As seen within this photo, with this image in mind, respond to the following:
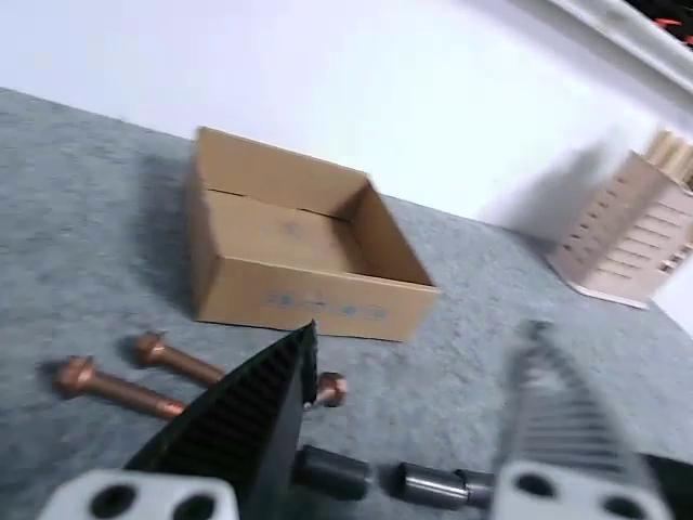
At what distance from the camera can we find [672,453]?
0.40m

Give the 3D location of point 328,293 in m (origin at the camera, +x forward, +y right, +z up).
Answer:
(0.295, -0.011, -0.021)

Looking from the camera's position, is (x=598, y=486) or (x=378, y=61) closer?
(x=598, y=486)

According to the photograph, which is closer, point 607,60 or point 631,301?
point 607,60

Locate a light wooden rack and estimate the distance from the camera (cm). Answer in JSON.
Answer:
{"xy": [638, 233], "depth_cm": 54.8}

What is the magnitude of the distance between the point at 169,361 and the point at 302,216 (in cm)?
20.7

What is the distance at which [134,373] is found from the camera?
0.786 ft

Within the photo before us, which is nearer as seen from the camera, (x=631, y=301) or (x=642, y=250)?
(x=642, y=250)

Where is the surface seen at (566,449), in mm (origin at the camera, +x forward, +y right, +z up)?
(83, 37, -32)

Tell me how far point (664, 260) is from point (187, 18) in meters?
0.58

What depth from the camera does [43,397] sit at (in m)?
0.21

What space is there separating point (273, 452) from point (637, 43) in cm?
58.5

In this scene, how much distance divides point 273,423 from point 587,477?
0.181 feet

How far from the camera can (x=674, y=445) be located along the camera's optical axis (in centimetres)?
40.9

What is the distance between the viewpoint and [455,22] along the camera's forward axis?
0.46m

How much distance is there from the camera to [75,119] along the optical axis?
0.39 metres

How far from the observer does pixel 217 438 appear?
0.295 feet

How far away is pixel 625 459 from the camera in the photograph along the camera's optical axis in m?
0.08
